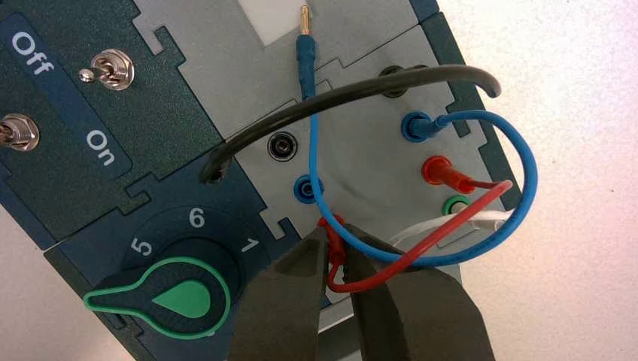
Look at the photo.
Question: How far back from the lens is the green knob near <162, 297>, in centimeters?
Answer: Approx. 13.9 centimeters

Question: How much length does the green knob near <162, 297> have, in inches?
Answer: Approx. 2.2 inches

